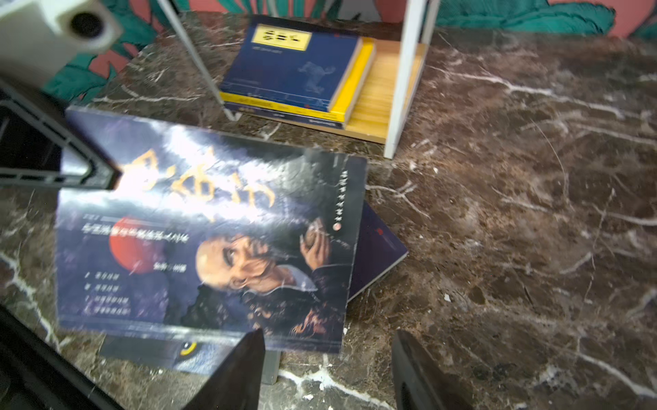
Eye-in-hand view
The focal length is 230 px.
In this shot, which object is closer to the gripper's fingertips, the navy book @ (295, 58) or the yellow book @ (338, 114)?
the yellow book
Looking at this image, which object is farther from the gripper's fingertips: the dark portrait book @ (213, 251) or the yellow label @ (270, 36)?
the yellow label
